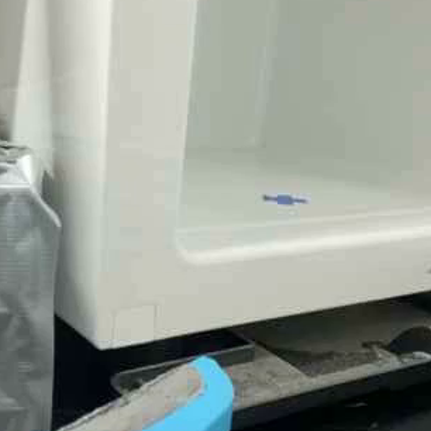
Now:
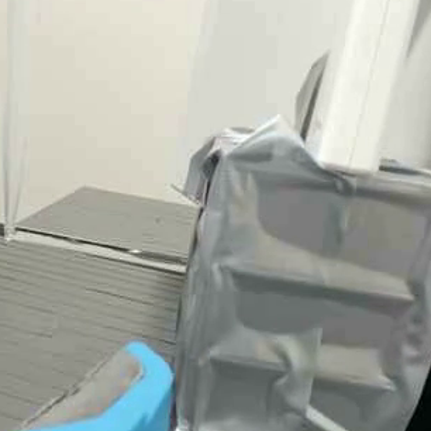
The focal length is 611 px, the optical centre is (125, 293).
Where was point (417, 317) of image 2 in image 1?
[21, 329]
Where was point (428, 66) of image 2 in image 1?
[37, 38]
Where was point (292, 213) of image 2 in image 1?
out of view
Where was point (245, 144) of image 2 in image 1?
out of view
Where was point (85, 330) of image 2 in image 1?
out of view
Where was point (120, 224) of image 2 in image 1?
out of view
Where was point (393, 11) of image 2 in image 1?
out of view
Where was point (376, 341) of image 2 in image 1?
out of view
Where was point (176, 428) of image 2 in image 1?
out of view
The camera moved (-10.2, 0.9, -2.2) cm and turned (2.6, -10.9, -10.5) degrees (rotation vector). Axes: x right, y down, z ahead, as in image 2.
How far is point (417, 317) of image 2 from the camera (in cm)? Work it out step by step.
Same point in image 1: (21, 329)
Lens distortion: small
Without the rotation = (21, 329) rotated by (-2.6, 10.9, 10.5) degrees = (130, 347)
Parallax in x = 130 - 417 = -287 px
Pixels from centre = 130 - 125 = 5 px
Depth = (focal length × move right - pixels from centre × move ahead) / parallax = (611 × (-10.2) - 5 × (-2.2)) / (-287) = (-6232.2 - (-11)) / (-287) = -6221.2 / (-287) = 21.7 cm
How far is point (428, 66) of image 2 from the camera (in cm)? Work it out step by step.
Same point in image 1: (37, 38)
Lens distortion: too large to triangulate
Estimated depth ≈ 26.9 cm
